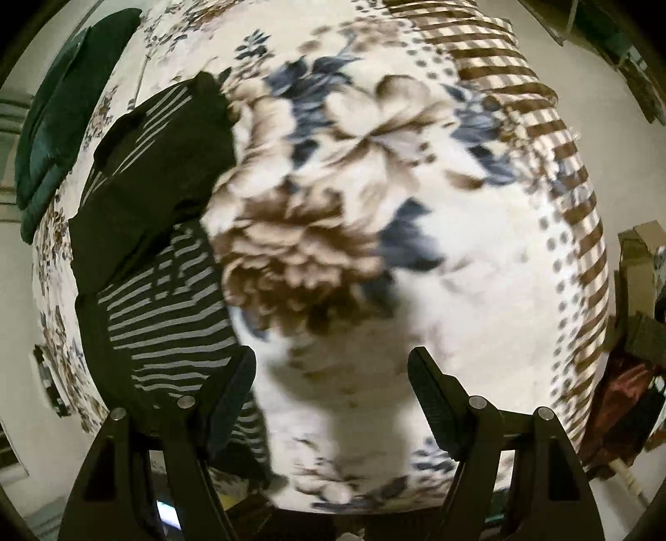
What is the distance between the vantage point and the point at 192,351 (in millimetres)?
269

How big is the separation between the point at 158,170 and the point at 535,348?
20.13 inches

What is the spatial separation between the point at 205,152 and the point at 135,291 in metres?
0.216

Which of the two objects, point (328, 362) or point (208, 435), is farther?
point (328, 362)

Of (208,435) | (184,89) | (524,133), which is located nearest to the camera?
(208,435)

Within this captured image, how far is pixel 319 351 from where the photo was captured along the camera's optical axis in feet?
0.792

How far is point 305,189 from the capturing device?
0.231m

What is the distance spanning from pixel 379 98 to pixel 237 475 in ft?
1.540

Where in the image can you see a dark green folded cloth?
[63,125]

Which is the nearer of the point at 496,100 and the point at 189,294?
the point at 496,100

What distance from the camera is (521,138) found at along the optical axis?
6.57 inches

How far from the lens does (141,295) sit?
28.6 cm

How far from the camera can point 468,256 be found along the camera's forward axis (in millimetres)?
195

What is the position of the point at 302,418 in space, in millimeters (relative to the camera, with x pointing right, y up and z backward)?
(-33, -151, -264)

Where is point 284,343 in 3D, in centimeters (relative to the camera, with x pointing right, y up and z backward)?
(-4.8, -5.8, -25.1)

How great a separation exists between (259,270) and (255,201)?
2.84 inches

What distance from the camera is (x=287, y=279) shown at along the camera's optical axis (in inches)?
9.48

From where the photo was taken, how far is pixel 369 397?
0.238 m
